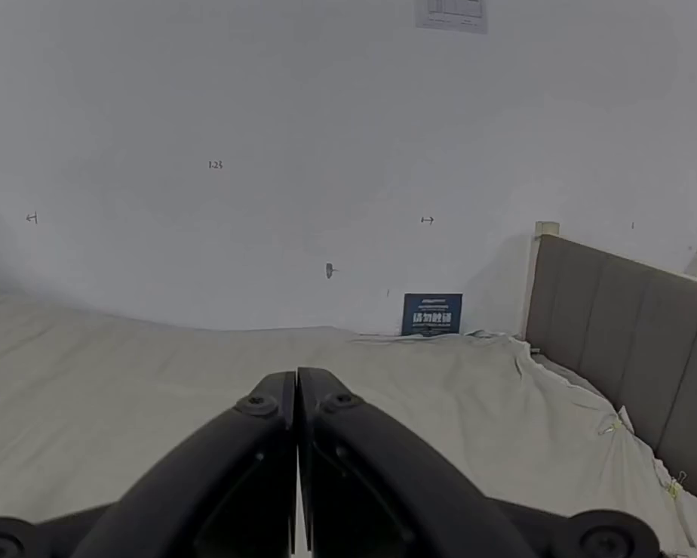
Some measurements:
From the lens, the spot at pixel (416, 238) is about 122.7 centimetres away.
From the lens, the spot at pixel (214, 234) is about 118.6 centimetres away.
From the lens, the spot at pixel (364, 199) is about 119.0 centimetres away.
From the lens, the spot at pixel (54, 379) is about 74.3 centimetres away.
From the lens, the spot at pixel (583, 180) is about 122.0 centimetres away.
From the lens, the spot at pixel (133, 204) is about 115.0 centimetres away.
